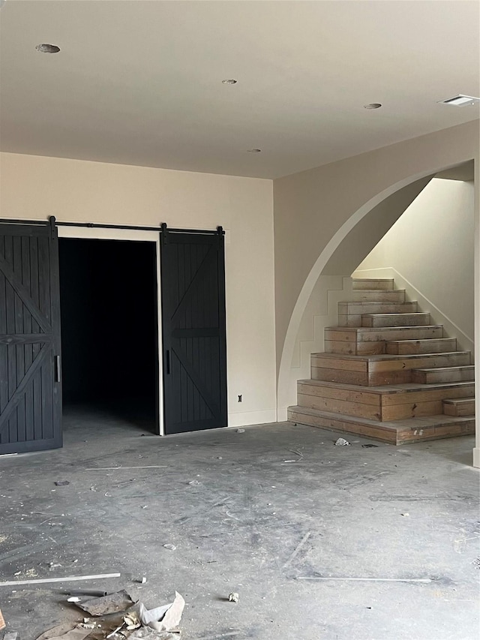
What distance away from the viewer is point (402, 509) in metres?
4.40

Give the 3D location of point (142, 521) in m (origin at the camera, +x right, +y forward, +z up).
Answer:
(-0.64, 4.25, -1.32)

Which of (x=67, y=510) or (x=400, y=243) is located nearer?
(x=67, y=510)

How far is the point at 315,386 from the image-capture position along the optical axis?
25.1 ft

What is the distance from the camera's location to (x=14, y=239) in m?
6.25

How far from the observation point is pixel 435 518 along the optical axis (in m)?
4.21

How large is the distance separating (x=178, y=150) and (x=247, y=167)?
1075 mm

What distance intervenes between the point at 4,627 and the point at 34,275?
13.2 ft

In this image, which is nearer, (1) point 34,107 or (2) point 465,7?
(2) point 465,7

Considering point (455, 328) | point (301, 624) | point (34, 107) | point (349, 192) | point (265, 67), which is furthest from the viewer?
point (455, 328)

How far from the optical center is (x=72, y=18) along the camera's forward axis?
3.38m

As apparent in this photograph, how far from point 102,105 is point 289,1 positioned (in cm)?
203

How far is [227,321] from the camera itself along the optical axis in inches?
296

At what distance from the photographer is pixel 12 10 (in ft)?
10.8

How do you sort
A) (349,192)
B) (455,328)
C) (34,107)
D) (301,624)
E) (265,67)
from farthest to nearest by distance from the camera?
(455,328) > (349,192) > (34,107) > (265,67) > (301,624)

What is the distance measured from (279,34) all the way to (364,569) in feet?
9.62

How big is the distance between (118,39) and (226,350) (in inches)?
171

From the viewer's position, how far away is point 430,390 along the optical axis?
6.94 m

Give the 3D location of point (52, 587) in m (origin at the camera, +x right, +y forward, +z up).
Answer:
(-0.95, 3.29, -1.35)

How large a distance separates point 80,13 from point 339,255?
192 inches

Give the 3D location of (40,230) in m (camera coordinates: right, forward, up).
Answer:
(-1.95, 6.36, 0.87)

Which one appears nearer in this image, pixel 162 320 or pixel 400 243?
pixel 162 320

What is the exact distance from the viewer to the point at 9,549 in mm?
3799
